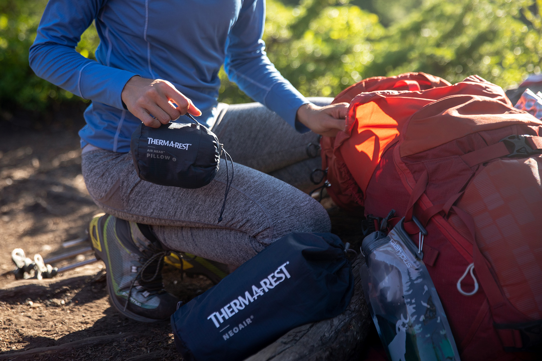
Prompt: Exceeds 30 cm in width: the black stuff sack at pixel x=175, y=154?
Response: no

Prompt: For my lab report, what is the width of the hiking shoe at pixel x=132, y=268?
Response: 12.5 cm

